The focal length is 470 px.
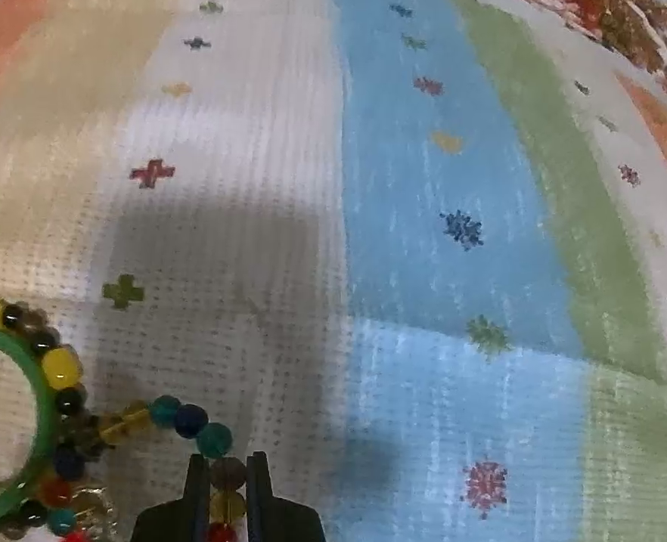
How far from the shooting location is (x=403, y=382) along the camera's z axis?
16.5cm

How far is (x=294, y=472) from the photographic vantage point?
0.14m

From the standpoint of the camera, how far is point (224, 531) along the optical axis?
0.11 meters

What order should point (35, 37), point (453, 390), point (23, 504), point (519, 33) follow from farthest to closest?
point (519, 33) → point (35, 37) → point (453, 390) → point (23, 504)

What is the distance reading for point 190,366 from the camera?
149 millimetres

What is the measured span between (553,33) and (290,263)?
469mm

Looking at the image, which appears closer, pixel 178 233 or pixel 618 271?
pixel 178 233

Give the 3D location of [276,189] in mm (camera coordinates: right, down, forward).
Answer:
(-23, -35, 198)

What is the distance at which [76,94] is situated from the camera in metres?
0.21

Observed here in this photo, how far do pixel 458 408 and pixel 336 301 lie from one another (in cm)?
6.1

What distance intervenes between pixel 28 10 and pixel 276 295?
0.29 meters

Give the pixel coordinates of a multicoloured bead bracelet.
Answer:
(190, 419)

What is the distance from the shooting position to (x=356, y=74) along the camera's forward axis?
0.26 meters

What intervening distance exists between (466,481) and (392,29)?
0.990 ft

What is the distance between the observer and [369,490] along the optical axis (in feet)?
0.47

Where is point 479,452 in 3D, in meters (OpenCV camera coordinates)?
(0.057, 0.064, 0.159)

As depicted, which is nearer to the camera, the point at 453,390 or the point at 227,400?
the point at 227,400

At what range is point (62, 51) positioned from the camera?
22.6 centimetres
